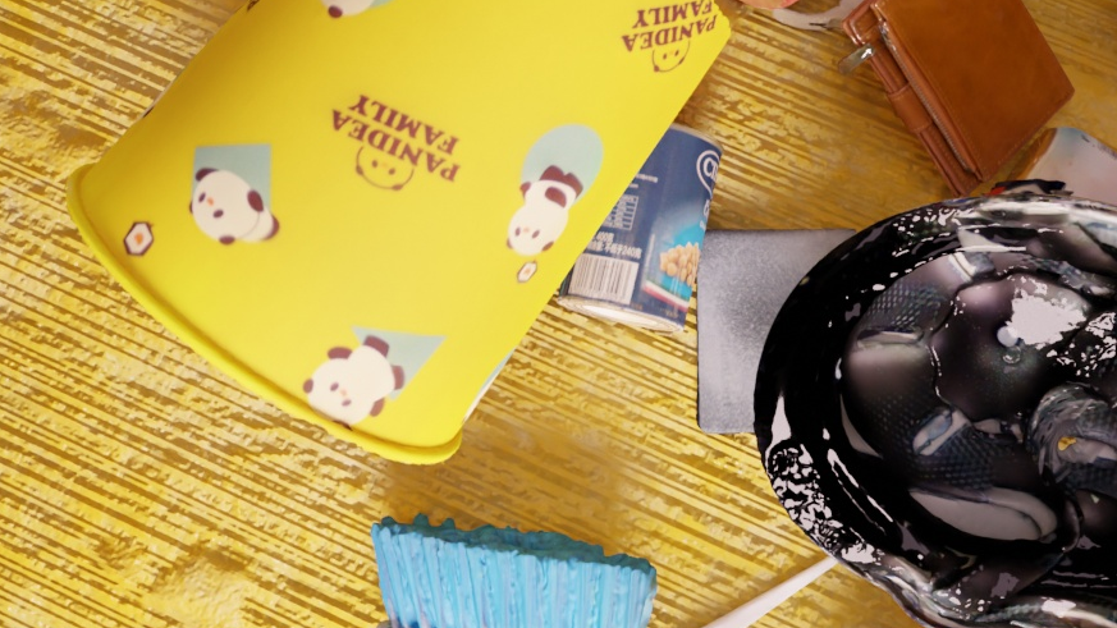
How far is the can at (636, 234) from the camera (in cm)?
67.2
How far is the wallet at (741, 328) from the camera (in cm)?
68.9
